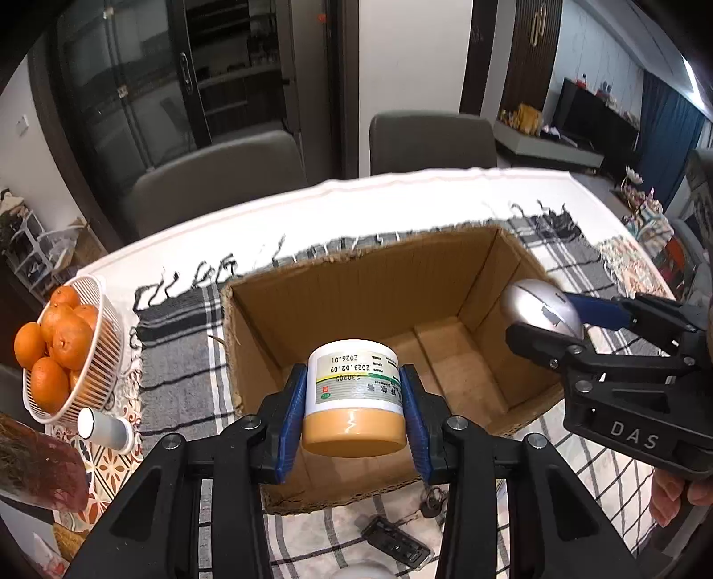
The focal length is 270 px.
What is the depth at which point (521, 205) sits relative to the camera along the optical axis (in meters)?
0.485

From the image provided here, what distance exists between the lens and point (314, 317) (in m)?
0.230

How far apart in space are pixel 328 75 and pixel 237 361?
1499 mm

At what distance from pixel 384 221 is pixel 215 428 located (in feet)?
1.264

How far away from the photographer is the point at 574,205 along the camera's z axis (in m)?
0.515

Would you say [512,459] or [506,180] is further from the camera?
[506,180]

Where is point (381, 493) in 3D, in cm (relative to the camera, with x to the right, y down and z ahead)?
(1.3, 8.8, 10.4)

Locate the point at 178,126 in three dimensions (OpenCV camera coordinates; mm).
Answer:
(-841, -851, 914)

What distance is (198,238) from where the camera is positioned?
16.68 inches

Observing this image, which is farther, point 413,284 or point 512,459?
point 413,284

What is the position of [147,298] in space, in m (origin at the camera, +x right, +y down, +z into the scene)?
(-0.331, -0.008, 0.351)

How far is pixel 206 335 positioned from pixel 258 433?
0.292 metres

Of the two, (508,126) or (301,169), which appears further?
(508,126)

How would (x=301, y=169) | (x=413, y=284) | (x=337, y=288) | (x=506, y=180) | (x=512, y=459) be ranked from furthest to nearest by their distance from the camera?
(x=506, y=180) > (x=301, y=169) > (x=413, y=284) > (x=337, y=288) > (x=512, y=459)

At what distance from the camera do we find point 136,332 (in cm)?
31.3

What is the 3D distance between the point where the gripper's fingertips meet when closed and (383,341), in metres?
0.178

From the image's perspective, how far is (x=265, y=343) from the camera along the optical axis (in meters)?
0.236

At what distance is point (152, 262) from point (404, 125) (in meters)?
0.596

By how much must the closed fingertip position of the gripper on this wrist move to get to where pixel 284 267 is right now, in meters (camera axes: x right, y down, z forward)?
(-0.046, -0.059, 0.049)

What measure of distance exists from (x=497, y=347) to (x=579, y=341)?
18.0 centimetres

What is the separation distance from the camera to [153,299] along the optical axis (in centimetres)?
35.0

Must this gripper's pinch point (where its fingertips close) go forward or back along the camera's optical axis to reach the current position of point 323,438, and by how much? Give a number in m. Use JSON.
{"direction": "back", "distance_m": 0.047}

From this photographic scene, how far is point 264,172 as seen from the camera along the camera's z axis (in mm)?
463

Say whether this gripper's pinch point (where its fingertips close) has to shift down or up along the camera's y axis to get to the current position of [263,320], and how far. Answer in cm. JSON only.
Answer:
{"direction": "up", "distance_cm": 2.1}

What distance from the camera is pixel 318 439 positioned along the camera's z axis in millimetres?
84

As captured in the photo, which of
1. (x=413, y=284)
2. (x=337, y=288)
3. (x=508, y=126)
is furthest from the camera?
(x=508, y=126)

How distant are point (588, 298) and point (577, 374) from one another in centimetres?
8.3
